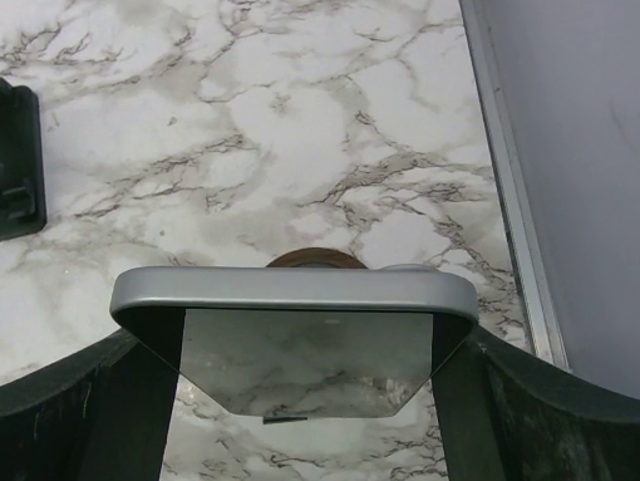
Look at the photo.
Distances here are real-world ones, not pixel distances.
Please compute the straight-line distance between the spot at pixel (29, 205) and the spot at pixel (481, 460). Round it. -> About 13 inches.
Of the spot at pixel (11, 170) and the spot at pixel (481, 460), which is a longer way from the camera? -> The spot at pixel (11, 170).
Is the spot at pixel (1, 155) at less than 20 inches from the camera? -> Yes.
In this photo, does the spot at pixel (427, 82) lie less than 7.7 inches from the point the shot was taken from? -> No.
